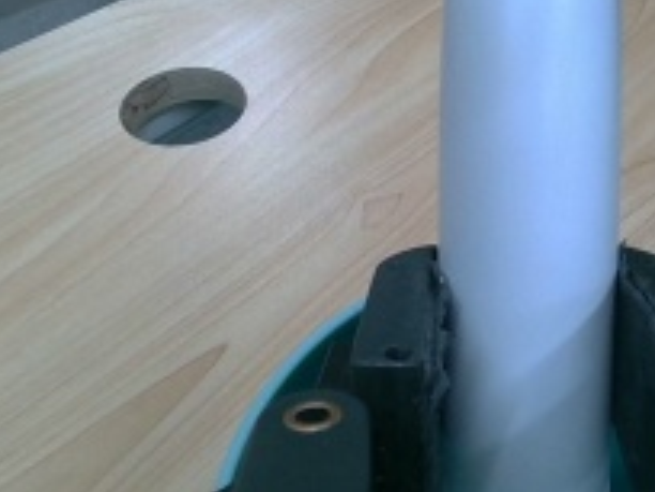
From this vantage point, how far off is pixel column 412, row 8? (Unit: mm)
Depth: 335 mm.
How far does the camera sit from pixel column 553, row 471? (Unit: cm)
It's 8.6 cm away.
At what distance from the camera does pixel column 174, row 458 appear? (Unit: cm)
About 19.7 cm.
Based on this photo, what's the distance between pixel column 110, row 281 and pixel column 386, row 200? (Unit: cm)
Best guess: 9.6 cm.
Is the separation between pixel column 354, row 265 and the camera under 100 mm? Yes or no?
no
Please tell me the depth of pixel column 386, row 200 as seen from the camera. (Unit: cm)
About 25.4 cm from the camera.
